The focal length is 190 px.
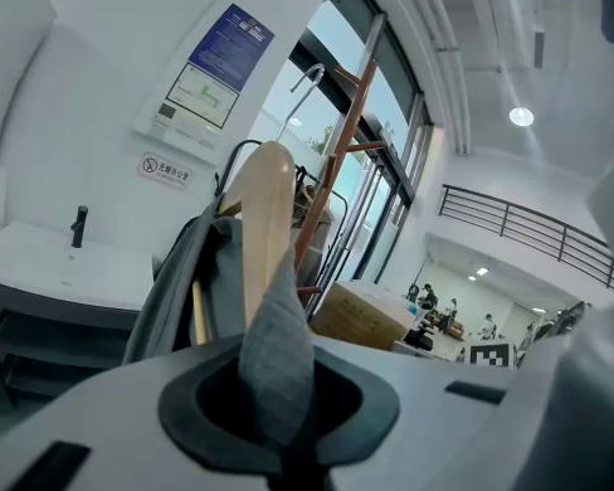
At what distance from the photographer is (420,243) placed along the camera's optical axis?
14.418ft

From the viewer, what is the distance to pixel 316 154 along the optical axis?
1.69 meters

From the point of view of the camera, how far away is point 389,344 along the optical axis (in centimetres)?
67.8

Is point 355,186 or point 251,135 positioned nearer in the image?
point 251,135

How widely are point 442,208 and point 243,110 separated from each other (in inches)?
208.16

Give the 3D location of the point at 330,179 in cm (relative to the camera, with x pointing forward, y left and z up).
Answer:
(43.8, -5.7, 15.5)

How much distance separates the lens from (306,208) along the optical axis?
1.15 metres

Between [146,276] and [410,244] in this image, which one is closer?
[146,276]

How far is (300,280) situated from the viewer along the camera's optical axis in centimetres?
119.4

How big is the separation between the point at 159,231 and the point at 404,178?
3478mm

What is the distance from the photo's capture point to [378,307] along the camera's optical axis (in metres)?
0.74

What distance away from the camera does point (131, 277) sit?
1.771 feet

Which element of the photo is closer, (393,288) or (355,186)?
(355,186)

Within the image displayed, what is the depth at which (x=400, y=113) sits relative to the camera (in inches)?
101.18

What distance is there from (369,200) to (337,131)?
104.6 centimetres

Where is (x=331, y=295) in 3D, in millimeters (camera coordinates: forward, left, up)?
(860, -114, -226)

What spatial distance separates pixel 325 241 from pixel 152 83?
121.8cm
